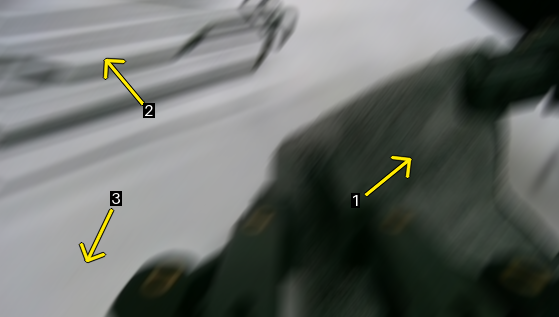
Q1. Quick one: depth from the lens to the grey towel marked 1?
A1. 14.8 cm

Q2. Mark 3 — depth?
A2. 12.1 cm

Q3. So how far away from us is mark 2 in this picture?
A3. 17.6 cm

